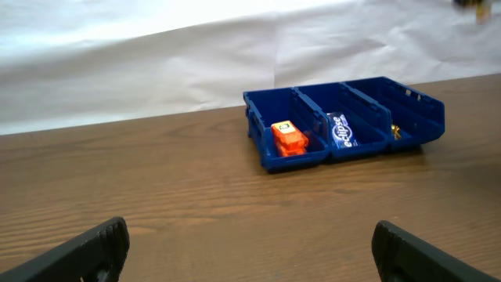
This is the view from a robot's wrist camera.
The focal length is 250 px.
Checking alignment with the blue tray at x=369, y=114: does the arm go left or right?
right

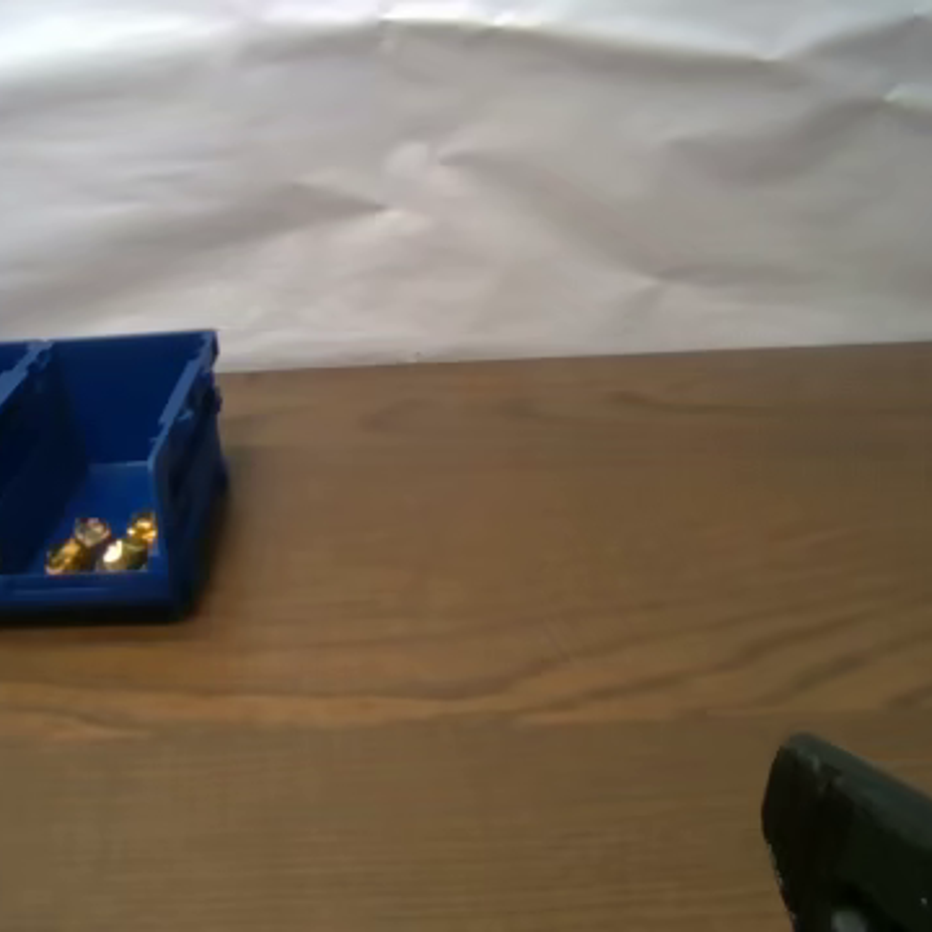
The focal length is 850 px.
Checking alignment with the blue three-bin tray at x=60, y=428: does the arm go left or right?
left

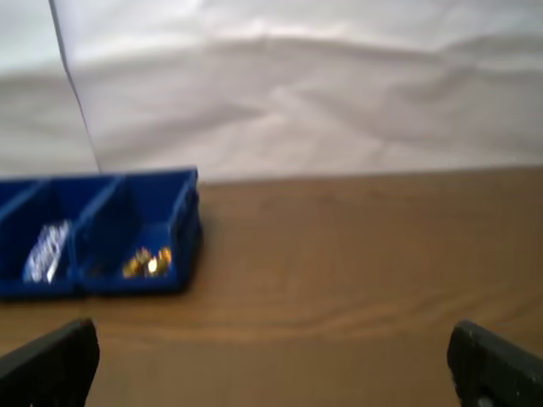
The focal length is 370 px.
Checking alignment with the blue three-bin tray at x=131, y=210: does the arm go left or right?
left

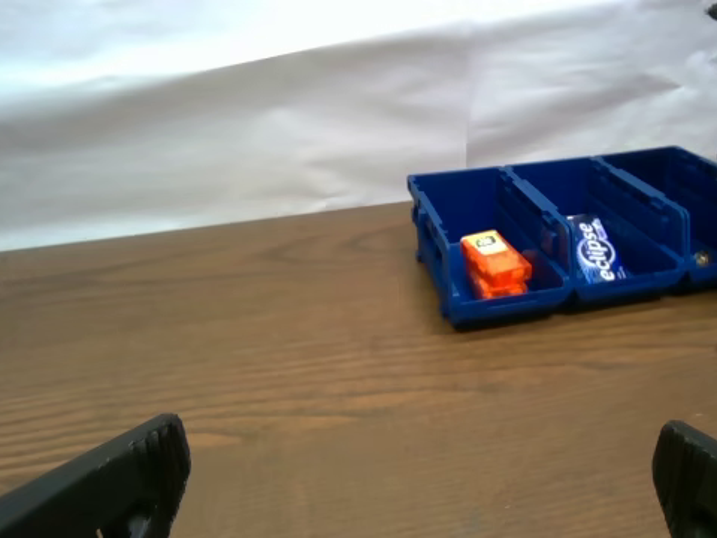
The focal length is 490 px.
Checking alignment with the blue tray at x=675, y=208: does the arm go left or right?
right

